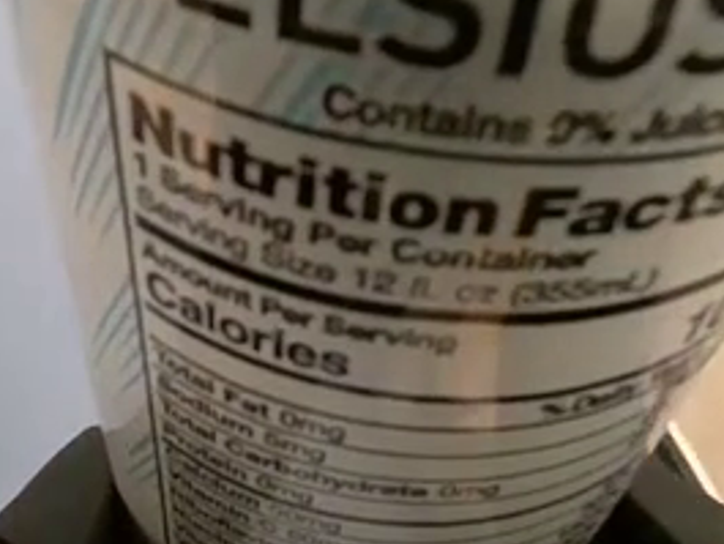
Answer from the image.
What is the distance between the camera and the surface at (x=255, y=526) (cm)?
7.2 cm.
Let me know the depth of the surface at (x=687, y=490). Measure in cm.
9.0 cm.
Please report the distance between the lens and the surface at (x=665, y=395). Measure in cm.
6.8 cm.
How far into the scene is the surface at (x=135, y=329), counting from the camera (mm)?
64 mm.
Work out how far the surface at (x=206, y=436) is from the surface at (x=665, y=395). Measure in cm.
3.5 cm.
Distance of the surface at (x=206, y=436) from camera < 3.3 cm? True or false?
False.
